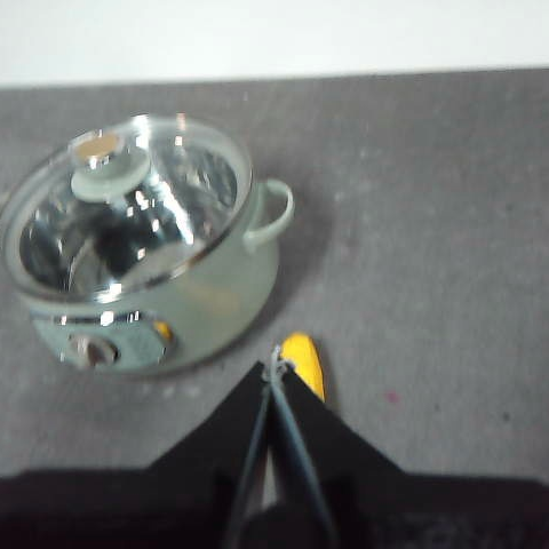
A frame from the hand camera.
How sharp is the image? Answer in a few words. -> Somewhat blurry and soft
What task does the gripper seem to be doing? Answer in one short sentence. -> It seems to be reaching for or handling a yellow object near a pot.
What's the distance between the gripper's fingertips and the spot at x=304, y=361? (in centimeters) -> The spot at x=304, y=361 sits 31.6 centimetres from the gripper's fingertips.
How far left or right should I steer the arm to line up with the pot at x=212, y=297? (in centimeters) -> The lateral shift required before the jaws line up with the pot at x=212, y=297 is 5.4 centimetres to the left.
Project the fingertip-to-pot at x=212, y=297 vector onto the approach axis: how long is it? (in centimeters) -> The along-axis distance from the fingertips to the pot at x=212, y=297 works out to 28.3 centimetres.
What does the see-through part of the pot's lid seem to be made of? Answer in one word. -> Glass
